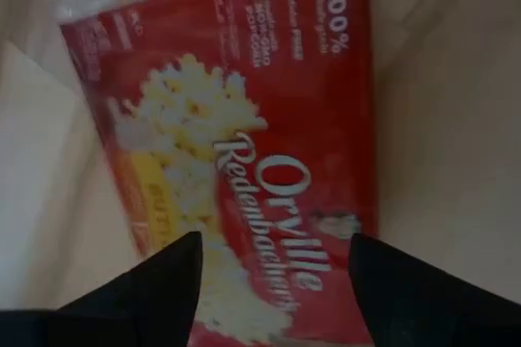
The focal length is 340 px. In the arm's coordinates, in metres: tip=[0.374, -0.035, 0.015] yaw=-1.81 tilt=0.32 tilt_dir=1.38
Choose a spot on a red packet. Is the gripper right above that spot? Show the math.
Red packet: at (247, 165)
Where the gripper would land: (295, 218)
Offset right in the picture ≈ -0.019 m
Offset up in the picture ≈ 0.021 m
Picture right, in the arm's axes = (cos(yaw), sin(yaw)) = (cos(-1.81), sin(-1.81)) = (-0.237, -0.972)
Picture up, in the arm's axes = (-sin(yaw), cos(yaw)) = (0.972, -0.237)
Move = offset right × picture right + offset up × picture up = -0.019 × (-0.237, -0.972) + 0.021 × (0.972, -0.237) = (0.025, 0.013) m
Goal = tip + move = (0.374, -0.035) + (0.025, 0.013) = (0.399, -0.022) m
Distance to move = √(0.025² + 0.013²) = 0.028 m
Lined up (within 0.02 m)? 0.028 ≥ 0.02, so no
